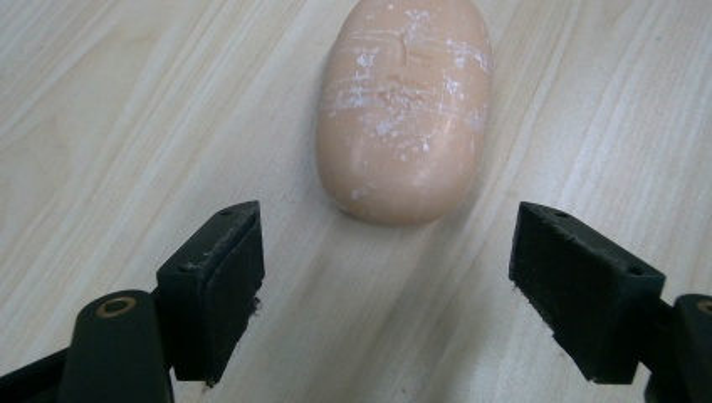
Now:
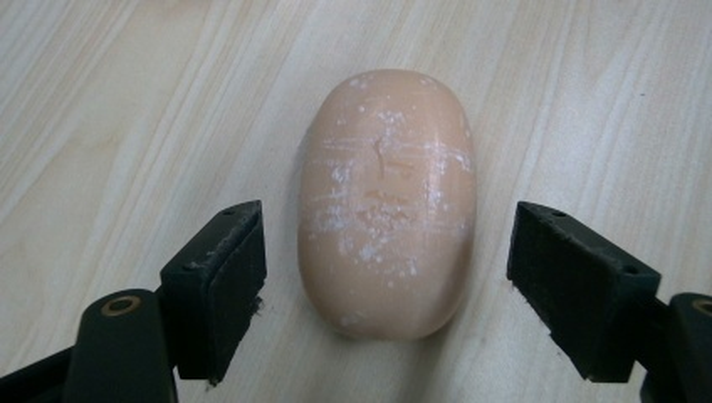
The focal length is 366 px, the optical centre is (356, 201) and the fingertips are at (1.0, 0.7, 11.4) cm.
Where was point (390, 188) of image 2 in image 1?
[411, 74]
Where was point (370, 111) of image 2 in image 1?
[398, 9]
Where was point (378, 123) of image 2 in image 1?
[405, 19]
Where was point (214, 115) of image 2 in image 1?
[247, 22]
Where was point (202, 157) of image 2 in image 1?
[232, 58]
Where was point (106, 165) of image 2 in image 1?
[141, 57]
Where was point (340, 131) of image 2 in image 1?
[368, 25]
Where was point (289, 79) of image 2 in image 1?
out of view
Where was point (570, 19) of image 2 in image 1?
out of view
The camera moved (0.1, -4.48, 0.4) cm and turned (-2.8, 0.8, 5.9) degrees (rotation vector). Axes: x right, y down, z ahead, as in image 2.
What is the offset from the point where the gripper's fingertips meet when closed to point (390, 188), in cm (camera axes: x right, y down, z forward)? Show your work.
Same point in image 1: (411, 74)
Lens distortion: small
Without the rotation = (411, 74) rotated by (2.8, -0.8, -5.9) degrees = (392, 49)
Shift in y = 49 − 188 = -139 px
Pixels from centre = 49 − 201 = -152 px
Depth = (focal length × move down − pixels from centre × move ahead) / shift = (366 × (-4.48) − (-152) × 0.4) / (-139) = (-1639.68 − (-60.8)) / (-139) = -1578.88 / (-139) = 11.4 cm
Right of the camera = (x − centre x) × depth / focal length = (390 − 356) × 11.4 / 366 = 1.1 cm
Down from the camera = (y − centre y) × depth / focal length = (188 − 201) × 11.4 / 366 = -0.4 cm
From the fingertips = (right, down, depth) − fingertips = (1.1, -0.4, 11.4) − (1.0, 0.7, 11.4) = (0.1, -1.1, 0.0) cm
Between the fingers? maybe
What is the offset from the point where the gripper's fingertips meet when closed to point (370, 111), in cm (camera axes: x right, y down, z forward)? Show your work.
Same point in image 1: (398, 9)
Lens distortion: small
Without the rotation = (398, 9) rotated by (2.8, -0.8, -5.9) degrees = (373, -17)
Shift in y = -17 − 111 = -128 px
Pixels from centre = -17 − 201 = -218 px
Depth = (focal length × move down − pixels from centre × move ahead) / shift = (366 × (-4.48) − (-218) × 0.4) / (-128) = (-1639.68 − (-87.2)) / (-128) = -1552.48 / (-128) = 12.1 cm
Right of the camera = (x − centre x) × depth / focal length = (370 − 356) × 12.1 / 366 = 0.5 cm
Down from the camera = (y − centre y) × depth / focal length = (111 − 201) × 12.1 / 366 = -3.0 cm
From the fingertips = (right, down, depth) − fingertips = (0.5, -3.0, 12.1) − (1.0, 0.7, 11.4) = (-0.5, -3.7, 0.7) cm
Between the fingers? no
